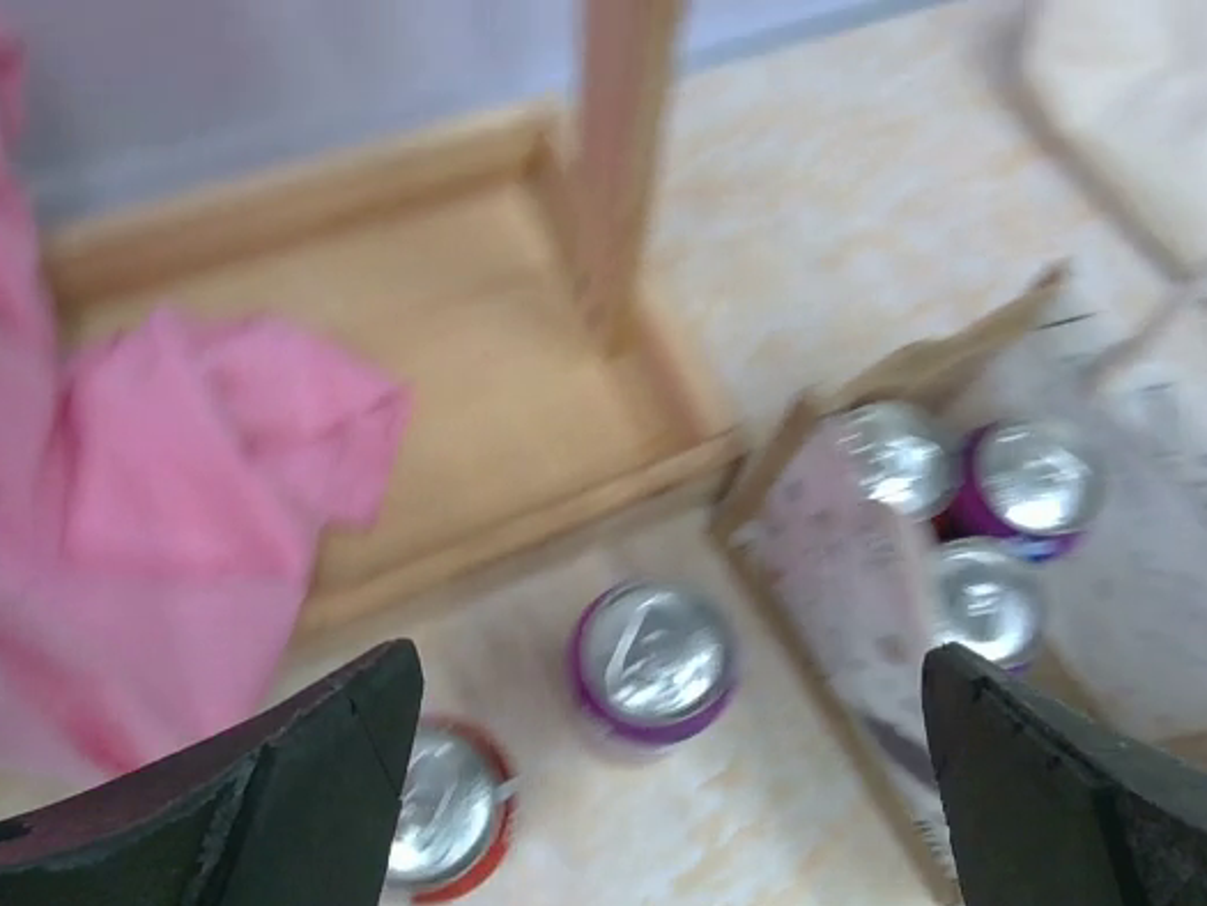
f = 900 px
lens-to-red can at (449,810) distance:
0.305 m
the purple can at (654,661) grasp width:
0.062 m
